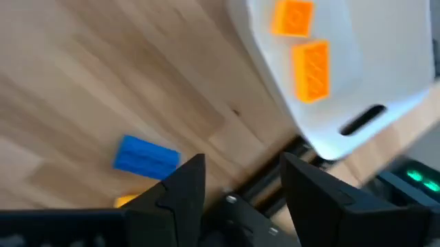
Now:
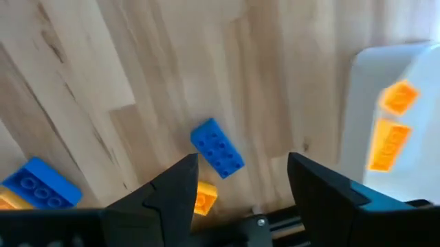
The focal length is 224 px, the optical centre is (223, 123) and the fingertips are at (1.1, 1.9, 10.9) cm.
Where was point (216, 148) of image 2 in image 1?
[143, 161]
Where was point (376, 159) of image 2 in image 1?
[307, 90]
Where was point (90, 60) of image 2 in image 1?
out of view
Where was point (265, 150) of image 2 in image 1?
[197, 135]
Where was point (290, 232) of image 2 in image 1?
[267, 194]
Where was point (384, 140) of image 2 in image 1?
[304, 67]
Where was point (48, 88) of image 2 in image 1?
out of view
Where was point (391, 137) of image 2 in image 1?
[311, 61]
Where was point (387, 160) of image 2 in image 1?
[321, 85]
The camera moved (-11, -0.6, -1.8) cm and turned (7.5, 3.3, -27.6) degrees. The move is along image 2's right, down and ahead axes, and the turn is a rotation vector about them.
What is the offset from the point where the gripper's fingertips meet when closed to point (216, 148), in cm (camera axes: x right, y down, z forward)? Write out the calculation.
Same point in image 1: (143, 161)
Lens distortion: small
Without the rotation = (143, 161) rotated by (-7.5, -3.3, 27.6) degrees = (111, 145)
Shift in x = 111 - 216 = -105 px
Pixels from centre = 111 - 223 = -112 px
Depth = (focal length * move right - pixels from centre * move ahead) / shift = (224 * (-11) - (-112) * (-1.8)) / (-105) = (-2464 - 201.6) / (-105) = -2665.6 / (-105) = 25.4 cm
Right of the camera = (x - centre x) * depth / focal length = (216 - 223) * 25.4 / 224 = -0.8 cm
Down from the camera = (y - centre y) * depth / focal length = (148 - 123) * 25.4 / 224 = 2.8 cm
From the fingertips = (right, down, depth) - fingertips = (-0.8, 2.8, 25.4) - (1.1, 1.9, 10.9) = (-1.9, 0.9, 14.5) cm
Between the fingers? no
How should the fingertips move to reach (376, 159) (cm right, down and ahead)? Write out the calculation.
Same point in image 1: (307, 90)
Lens distortion: small
Without the rotation = (307, 90) rotated by (-7.5, -3.3, 27.6) degrees = (292, 158)
Shift in x = 292 - 376 = -84 px
Pixels from centre = 292 - 223 = 69 px
Depth = (focal length * move right - pixels from centre * move ahead) / shift = (224 * (-11) - 69 * (-1.8)) / (-84) = (-2464 - (-124.2)) / (-84) = -2339.8 / (-84) = 27.9 cm
Right of the camera ≈ 19.3 cm
Down from the camera ≈ 4.6 cm
From the fingertips = (right, down, depth) - fingertips = (19.3, 4.6, 27.9) - (1.1, 1.9, 10.9) = (18.2, 2.7, 17.0) cm
Between the fingers? no
